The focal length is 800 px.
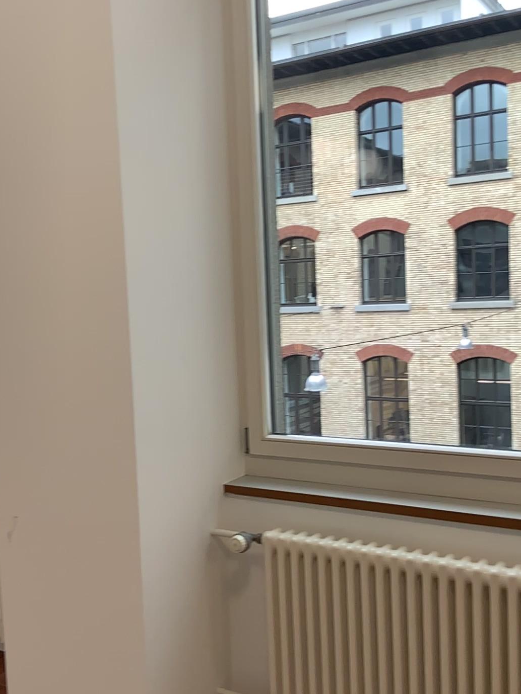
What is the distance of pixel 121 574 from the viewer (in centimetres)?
235

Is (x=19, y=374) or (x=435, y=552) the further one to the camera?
(x=19, y=374)

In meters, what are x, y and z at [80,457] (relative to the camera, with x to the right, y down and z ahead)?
(-0.55, 0.34, 2.42)

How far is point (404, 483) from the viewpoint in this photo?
2440 mm

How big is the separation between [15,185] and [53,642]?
4.77 ft

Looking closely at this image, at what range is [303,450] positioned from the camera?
8.74ft

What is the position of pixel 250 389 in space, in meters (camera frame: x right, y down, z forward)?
(-0.03, 0.14, 2.68)

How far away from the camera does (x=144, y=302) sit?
2.29m

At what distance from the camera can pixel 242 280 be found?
2.62 m

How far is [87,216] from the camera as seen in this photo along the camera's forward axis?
7.58 feet

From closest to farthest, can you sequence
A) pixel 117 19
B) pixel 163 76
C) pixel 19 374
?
pixel 117 19 < pixel 163 76 < pixel 19 374

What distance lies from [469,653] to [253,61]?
6.23 ft

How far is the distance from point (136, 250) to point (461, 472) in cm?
114

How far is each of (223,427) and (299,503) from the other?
1.14ft

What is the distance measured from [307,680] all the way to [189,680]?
363mm

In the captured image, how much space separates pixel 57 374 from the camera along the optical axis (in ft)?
8.02

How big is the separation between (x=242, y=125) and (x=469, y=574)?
1516mm

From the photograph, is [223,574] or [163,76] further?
[223,574]

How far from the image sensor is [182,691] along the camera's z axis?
8.08ft

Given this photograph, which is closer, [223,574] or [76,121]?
[76,121]

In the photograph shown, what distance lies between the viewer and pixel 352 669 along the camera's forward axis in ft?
7.82

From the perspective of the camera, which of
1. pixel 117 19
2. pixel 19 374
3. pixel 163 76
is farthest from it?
pixel 19 374

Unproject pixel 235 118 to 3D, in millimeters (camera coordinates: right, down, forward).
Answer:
(-82, -739, 2580)
